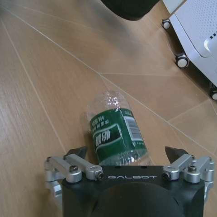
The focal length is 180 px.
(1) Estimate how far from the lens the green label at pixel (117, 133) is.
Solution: Roughly 20.0 cm from the viewpoint.
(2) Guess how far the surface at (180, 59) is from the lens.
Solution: 76.1 cm from the camera.
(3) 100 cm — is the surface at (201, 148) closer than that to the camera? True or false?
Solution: true
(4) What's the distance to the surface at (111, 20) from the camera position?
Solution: It's about 54.8 cm away.
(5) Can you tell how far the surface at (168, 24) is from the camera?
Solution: Estimated at 108.4 cm.
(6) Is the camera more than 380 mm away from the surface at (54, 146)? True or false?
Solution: false
